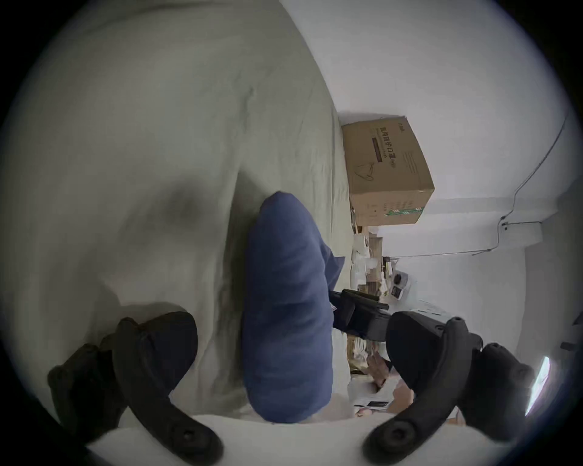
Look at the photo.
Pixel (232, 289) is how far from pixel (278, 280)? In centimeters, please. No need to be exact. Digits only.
4
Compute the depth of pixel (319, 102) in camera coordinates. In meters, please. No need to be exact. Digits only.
0.45
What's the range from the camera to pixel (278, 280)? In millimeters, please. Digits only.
113
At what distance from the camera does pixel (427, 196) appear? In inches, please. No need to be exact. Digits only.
30
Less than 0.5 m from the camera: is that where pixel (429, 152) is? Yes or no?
No
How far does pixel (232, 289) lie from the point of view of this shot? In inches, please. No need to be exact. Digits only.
5
